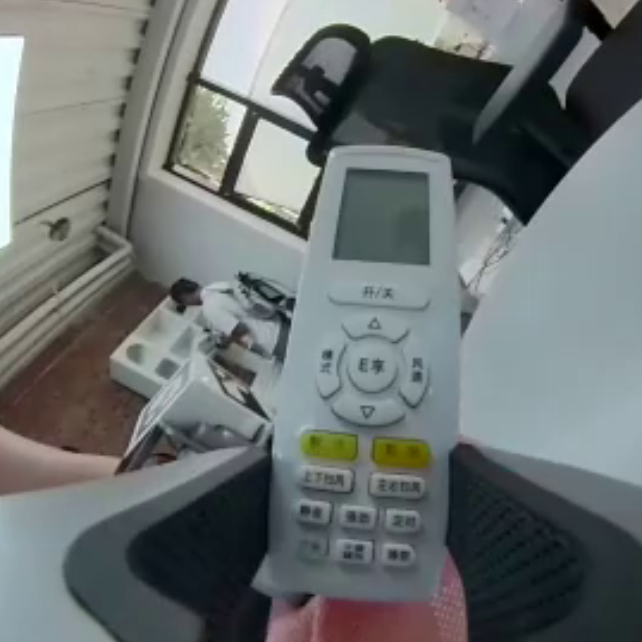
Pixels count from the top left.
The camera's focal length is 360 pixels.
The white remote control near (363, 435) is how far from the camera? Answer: 9 cm
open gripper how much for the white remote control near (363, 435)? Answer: 5 cm
